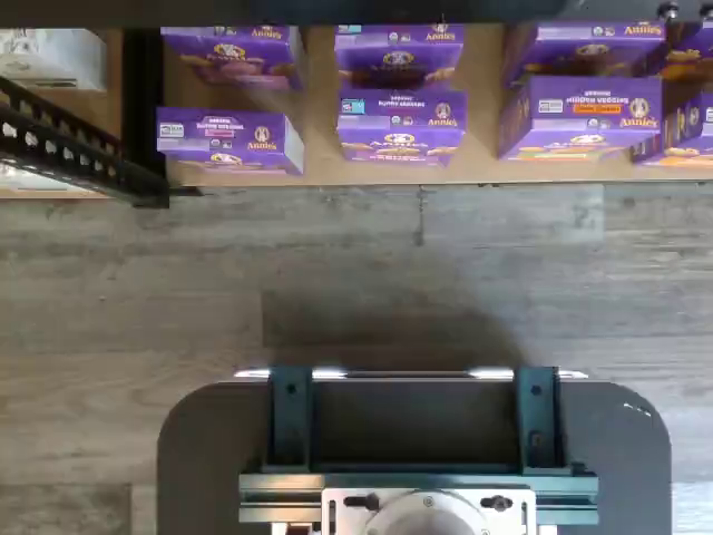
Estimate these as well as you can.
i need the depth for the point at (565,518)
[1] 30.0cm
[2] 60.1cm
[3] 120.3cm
2

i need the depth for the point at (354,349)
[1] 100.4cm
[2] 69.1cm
1

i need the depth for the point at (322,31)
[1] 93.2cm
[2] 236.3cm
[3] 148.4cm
1

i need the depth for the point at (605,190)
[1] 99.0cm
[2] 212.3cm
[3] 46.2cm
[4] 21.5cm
1

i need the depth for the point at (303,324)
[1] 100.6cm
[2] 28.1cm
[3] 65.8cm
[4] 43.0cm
1

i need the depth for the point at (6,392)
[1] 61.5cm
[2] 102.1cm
2

